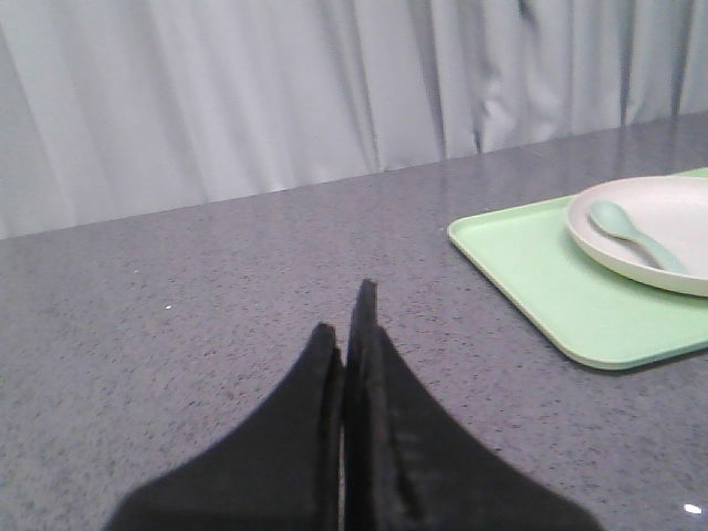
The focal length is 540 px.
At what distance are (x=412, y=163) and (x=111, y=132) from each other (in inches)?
16.51

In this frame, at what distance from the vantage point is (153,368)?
1.455 ft

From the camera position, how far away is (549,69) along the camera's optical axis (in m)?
0.813

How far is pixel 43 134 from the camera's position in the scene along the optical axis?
27.02 inches

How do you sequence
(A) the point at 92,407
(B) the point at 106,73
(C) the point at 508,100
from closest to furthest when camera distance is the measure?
(A) the point at 92,407, (B) the point at 106,73, (C) the point at 508,100

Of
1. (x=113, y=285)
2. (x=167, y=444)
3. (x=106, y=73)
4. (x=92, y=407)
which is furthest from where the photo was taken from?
(x=106, y=73)

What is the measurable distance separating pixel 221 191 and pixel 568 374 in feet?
1.780

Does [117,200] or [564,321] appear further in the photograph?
[117,200]

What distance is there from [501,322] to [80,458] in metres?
0.326

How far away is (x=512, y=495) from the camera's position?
0.062 m

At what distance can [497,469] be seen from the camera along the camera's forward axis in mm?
68

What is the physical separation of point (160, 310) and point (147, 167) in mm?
283

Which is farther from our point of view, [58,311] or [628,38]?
[628,38]

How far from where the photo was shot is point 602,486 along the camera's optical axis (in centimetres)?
30.5

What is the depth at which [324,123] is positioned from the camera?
76.8 centimetres

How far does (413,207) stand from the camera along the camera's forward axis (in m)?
0.683

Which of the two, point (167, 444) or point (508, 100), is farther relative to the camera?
point (508, 100)

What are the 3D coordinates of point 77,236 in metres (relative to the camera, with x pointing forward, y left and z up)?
(0.714, 0.362, 0.006)

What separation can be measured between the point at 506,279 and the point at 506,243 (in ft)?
0.235

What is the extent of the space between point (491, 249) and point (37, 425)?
42.5 centimetres

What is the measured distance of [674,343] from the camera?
0.402 metres

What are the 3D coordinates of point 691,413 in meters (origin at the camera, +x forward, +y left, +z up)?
(0.344, -0.212, -0.108)

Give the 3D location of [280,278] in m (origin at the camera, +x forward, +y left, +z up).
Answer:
(0.555, 0.077, -0.038)
